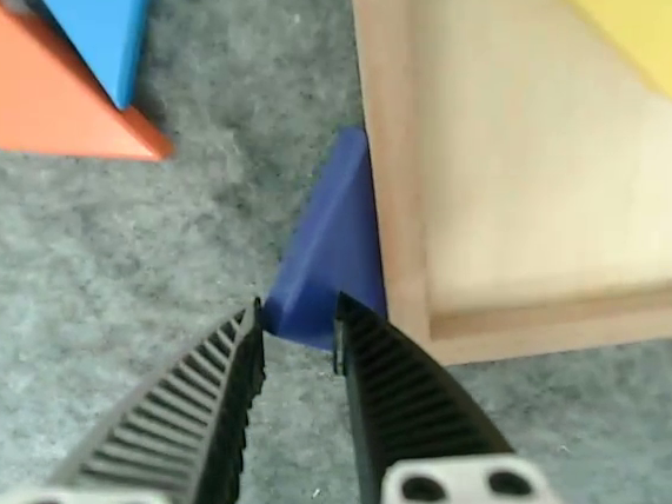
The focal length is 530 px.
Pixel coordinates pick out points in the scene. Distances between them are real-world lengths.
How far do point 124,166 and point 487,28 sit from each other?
0.278ft

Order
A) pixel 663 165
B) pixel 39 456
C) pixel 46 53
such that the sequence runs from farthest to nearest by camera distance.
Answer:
pixel 39 456 > pixel 663 165 > pixel 46 53

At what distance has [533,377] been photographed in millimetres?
157

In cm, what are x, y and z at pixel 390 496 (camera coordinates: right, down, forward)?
(0.7, 3.2, 7.1)

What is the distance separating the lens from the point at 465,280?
139mm

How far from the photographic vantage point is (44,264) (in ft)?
0.438

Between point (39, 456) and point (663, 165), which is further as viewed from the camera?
point (39, 456)

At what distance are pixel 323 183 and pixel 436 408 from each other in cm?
5.5

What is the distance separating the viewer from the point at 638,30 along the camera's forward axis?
10.4 centimetres

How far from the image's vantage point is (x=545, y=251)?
13.4 centimetres

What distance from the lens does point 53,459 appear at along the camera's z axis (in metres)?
0.167

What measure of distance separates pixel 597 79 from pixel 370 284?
6.7cm

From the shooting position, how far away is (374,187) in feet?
0.397

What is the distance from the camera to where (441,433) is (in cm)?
8.5

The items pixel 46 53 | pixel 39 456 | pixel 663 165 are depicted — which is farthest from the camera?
pixel 39 456

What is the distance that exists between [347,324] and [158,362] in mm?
65

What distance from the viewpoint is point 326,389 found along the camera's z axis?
0.157 m

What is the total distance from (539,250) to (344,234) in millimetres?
51

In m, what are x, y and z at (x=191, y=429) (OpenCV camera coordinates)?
(-0.023, 0.029, 0.085)

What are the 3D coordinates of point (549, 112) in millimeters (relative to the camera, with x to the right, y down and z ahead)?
(46, -30, 118)

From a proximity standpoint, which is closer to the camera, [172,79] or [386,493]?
[386,493]

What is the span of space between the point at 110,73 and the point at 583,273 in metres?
0.119

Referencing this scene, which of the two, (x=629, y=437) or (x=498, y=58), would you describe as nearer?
(x=498, y=58)
